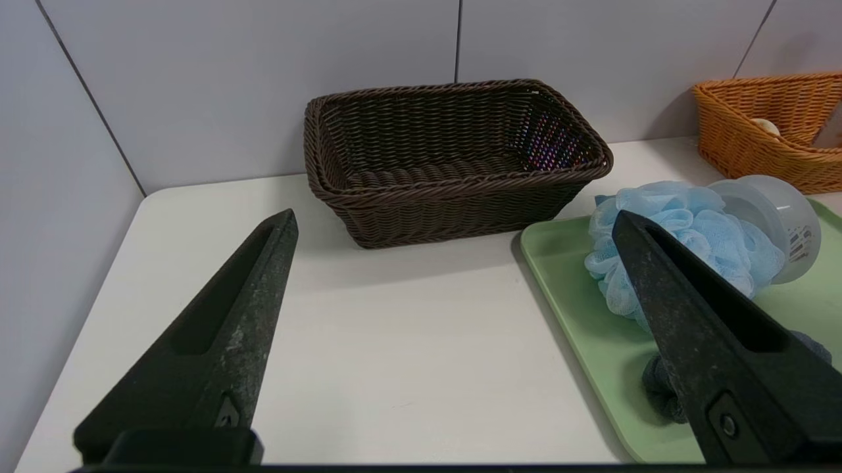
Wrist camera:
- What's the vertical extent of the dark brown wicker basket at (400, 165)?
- approximately 0.103 metres
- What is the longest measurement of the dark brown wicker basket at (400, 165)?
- approximately 0.293 metres
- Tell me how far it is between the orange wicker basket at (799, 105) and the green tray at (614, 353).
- approximately 0.527 metres
